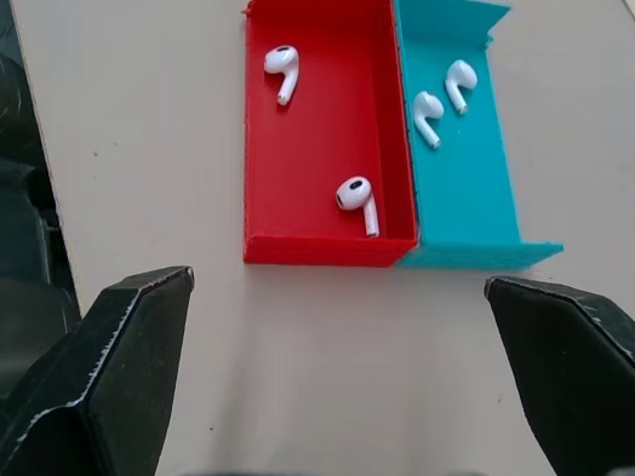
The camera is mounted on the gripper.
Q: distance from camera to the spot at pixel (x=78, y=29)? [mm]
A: 247 millimeters
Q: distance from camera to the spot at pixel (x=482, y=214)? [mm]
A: 257 millimeters
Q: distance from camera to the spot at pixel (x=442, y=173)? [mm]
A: 261 millimeters
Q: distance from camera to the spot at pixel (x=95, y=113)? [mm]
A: 232 millimeters
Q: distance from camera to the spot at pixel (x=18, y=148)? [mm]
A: 506 millimeters
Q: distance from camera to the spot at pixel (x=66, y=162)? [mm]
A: 220 millimeters
